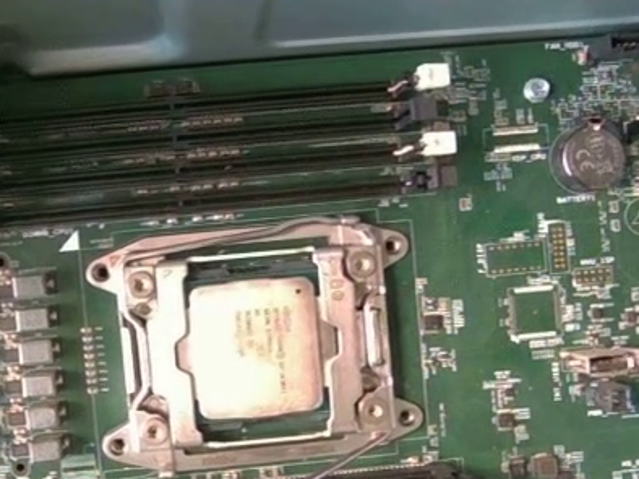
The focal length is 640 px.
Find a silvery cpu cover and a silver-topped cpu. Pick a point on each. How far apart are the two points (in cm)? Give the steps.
Silvery cpu cover: pixel (154, 361), depth ≈ 20.0 cm
Silver-topped cpu: pixel (257, 345), depth ≈ 19.9 cm
Gap across the image ≈ 3.2 cm
Depth gap = 20.0 − 19.9 = 0.1 cm
Distance = √(gap across the image² + depth gap²) = √(3.2² + 0.1²) = 3.2 cm
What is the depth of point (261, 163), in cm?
20.4
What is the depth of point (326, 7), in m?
0.17
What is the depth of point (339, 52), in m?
0.21
